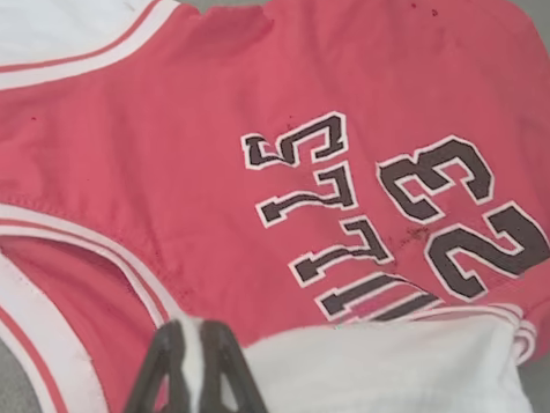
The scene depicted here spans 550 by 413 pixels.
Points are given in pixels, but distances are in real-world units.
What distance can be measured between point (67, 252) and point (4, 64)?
10.3cm

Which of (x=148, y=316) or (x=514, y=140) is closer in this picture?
(x=148, y=316)

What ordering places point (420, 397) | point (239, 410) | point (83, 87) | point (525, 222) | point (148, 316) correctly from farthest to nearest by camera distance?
point (525, 222), point (83, 87), point (148, 316), point (420, 397), point (239, 410)

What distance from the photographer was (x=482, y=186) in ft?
1.090

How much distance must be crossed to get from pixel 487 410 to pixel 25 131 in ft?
0.691

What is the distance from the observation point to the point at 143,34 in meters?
0.307

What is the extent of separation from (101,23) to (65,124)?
0.083 m

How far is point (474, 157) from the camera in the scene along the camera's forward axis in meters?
0.342

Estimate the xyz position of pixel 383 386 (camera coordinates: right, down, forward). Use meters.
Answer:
(0.023, 0.039, 0.122)

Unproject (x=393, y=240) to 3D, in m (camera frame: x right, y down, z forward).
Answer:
(0.057, 0.017, 0.286)

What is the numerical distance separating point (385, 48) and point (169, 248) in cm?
19.9

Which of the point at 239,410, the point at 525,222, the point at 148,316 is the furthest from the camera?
the point at 525,222

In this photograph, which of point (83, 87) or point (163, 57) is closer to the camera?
point (83, 87)

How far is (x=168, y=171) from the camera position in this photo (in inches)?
10.22

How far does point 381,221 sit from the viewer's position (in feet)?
0.951

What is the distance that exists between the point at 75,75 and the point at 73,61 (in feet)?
0.038

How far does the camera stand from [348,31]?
357 millimetres

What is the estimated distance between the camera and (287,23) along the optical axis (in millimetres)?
343

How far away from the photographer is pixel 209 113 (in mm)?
289

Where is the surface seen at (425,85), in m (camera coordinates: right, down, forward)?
(0.088, -0.070, 0.364)

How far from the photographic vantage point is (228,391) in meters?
0.085

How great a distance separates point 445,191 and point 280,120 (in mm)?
96

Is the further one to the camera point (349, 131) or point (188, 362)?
point (349, 131)
